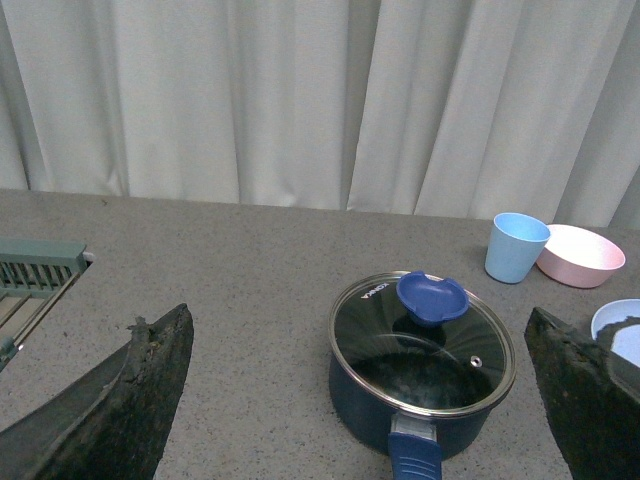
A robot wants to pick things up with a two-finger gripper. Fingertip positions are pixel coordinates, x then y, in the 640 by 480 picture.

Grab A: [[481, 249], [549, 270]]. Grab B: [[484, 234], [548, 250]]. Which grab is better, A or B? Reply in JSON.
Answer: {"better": "B", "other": "slips"}

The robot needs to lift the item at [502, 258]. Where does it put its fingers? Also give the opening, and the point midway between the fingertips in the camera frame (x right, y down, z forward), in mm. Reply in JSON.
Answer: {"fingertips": [[484, 233], [549, 254]], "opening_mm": 90, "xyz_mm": [282, -4, 571]}

